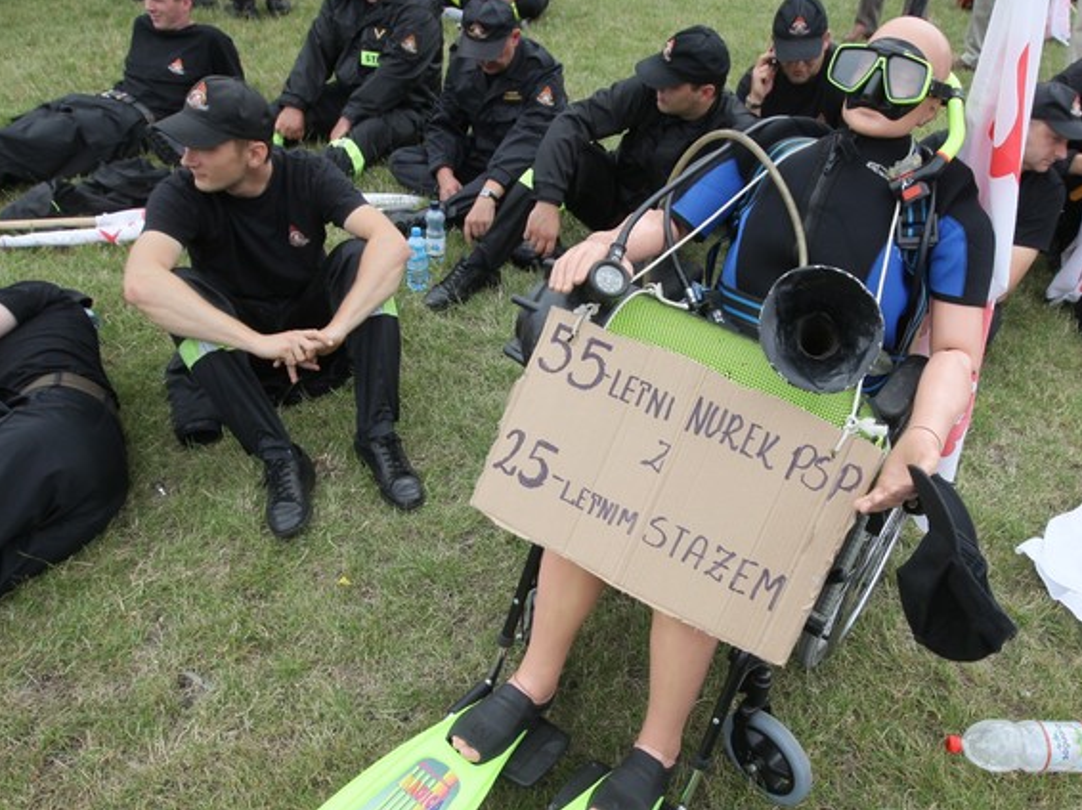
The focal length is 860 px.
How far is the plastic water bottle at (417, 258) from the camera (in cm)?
493.8
